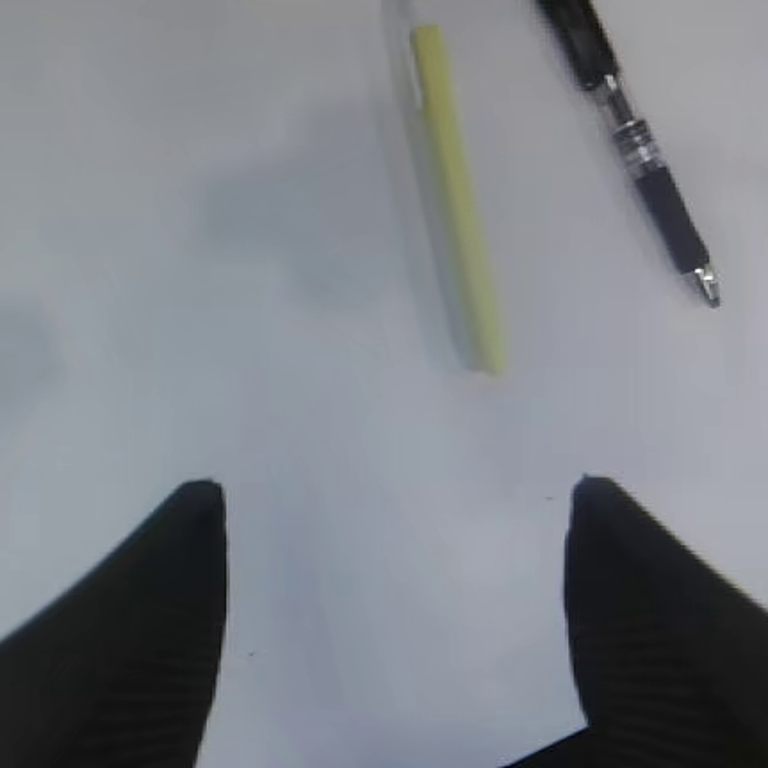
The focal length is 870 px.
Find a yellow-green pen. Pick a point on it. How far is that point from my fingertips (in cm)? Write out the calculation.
Where the fingertips would meet: at (398, 542), depth ≈ 12.0 cm
Yellow-green pen: at (430, 54), depth ≈ 29.1 cm
Ahead = object depth - fingertip depth = 29.1 - 12.0 = 17.1 cm
Right of the fingertips ≈ 1.4 cm
Down from the fingertips ≈ -11.7 cm
Straight-line distance = sqrt(ahead^2 + right^2 + down^2) = sqrt(17.1^2 + 1.4^2 + (-11.7)^2) = 20.8 cm
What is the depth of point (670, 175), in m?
0.307
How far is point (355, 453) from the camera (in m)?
0.281
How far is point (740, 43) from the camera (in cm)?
32.9
